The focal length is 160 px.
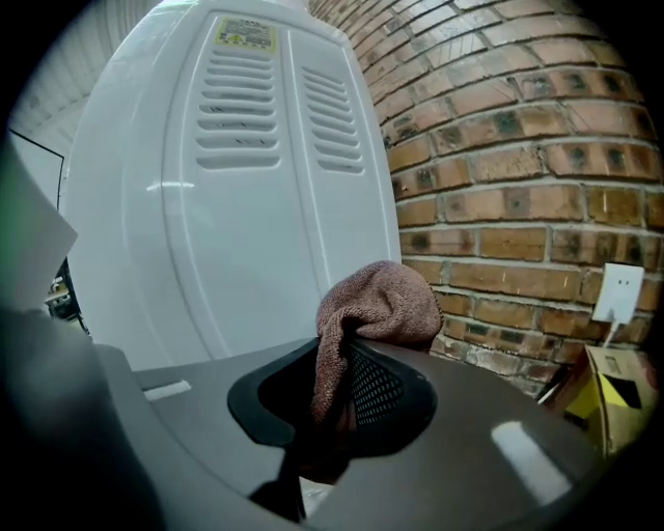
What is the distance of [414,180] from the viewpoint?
267mm

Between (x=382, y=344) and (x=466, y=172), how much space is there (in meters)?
0.289

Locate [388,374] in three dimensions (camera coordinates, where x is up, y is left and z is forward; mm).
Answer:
(-54, -25, 61)

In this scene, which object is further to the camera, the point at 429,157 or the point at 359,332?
the point at 429,157

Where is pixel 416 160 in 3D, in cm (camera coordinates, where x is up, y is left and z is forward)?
(19.2, -15.8, 25.1)

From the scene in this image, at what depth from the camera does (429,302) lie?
10.2 cm

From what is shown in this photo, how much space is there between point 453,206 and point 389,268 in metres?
0.223

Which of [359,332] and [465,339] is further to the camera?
[465,339]

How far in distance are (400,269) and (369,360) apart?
6.7cm

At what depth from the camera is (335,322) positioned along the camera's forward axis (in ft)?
0.319

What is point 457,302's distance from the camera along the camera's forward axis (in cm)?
25.7

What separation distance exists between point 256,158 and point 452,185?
0.291 metres

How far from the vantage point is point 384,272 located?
11.2 centimetres

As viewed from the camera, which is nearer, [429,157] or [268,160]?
[268,160]

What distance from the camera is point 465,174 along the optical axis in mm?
193

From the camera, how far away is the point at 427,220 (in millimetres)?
271

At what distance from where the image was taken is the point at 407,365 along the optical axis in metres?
0.062
